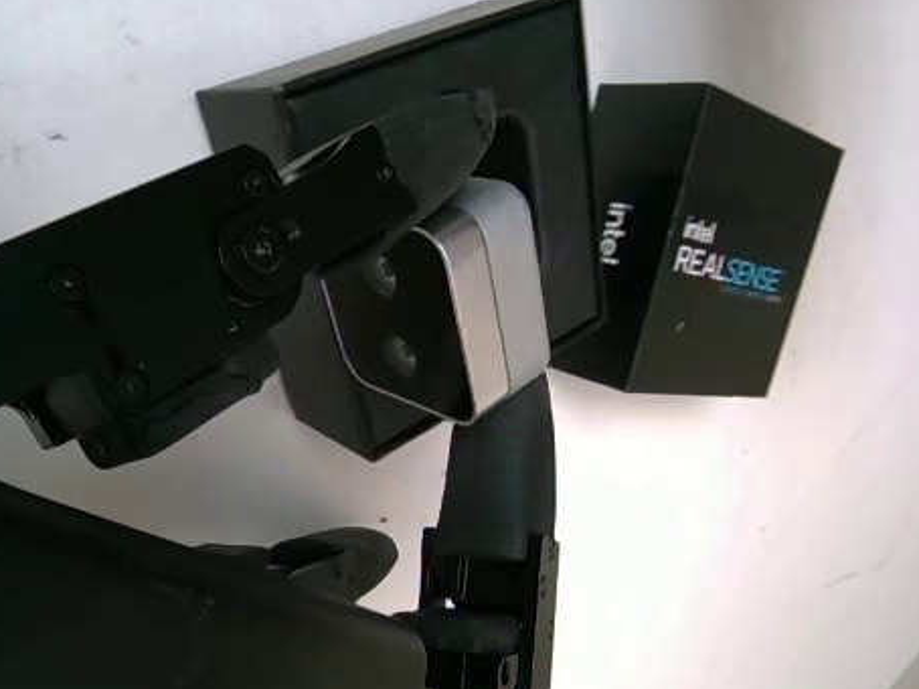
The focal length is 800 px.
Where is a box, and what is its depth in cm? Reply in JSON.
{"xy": [711, 187], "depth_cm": 24.2}
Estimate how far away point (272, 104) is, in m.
0.154
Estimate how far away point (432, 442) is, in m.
0.250
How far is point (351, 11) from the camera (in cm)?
19.8
